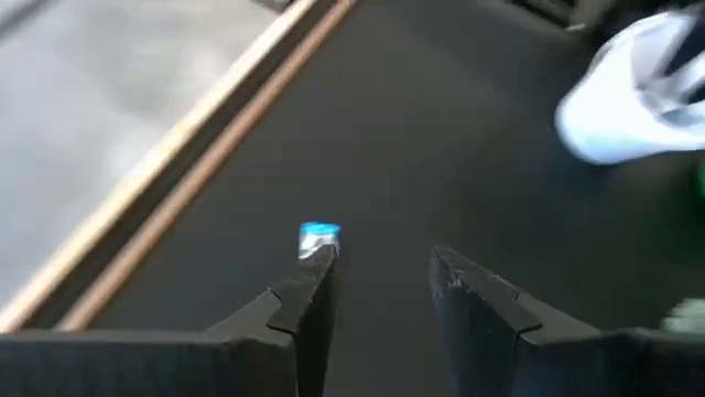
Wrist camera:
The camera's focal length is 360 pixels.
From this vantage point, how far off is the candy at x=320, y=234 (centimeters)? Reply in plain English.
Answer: Approximately 35.6 centimeters.
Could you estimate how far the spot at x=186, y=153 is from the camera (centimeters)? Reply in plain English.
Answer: Somewhere near 36.5 centimeters.
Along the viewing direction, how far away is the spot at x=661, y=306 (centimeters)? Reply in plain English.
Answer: Approximately 40.1 centimeters.
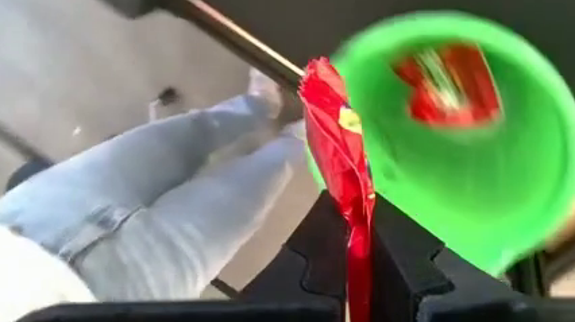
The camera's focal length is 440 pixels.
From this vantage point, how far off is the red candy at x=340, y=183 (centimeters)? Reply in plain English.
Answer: Approximately 9.0 centimeters.
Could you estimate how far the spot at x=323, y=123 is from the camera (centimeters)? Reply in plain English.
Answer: Somewhere near 9.3 centimeters.
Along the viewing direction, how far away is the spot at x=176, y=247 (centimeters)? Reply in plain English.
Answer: Approximately 75.6 centimeters.
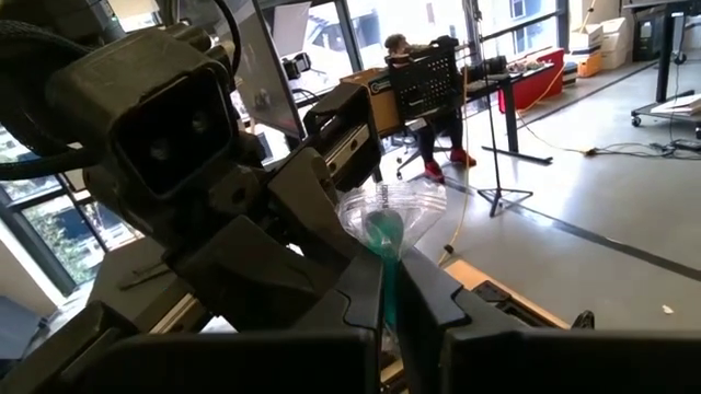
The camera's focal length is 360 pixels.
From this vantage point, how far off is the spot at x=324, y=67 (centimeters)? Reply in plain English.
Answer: Approximately 353.9 centimeters.
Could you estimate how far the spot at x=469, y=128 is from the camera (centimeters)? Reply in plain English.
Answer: Somewhere near 368.9 centimeters.
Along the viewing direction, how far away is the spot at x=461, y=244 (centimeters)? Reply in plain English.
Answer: Approximately 233.0 centimeters.
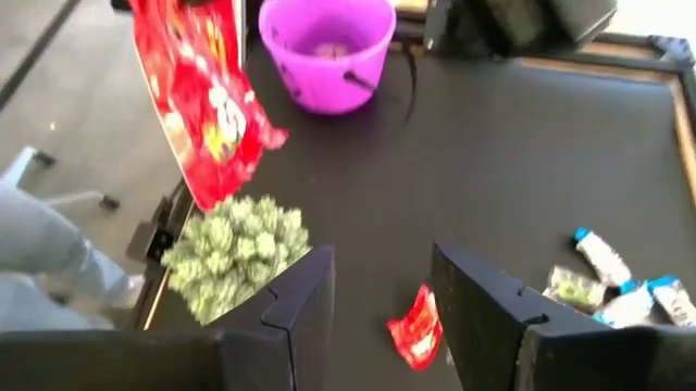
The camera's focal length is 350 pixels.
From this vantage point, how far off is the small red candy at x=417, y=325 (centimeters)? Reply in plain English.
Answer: Approximately 41.7 centimeters.
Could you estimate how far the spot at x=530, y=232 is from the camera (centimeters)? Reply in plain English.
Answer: Somewhere near 47.7 centimeters.
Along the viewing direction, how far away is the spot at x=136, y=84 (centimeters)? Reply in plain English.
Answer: Approximately 159.8 centimeters.
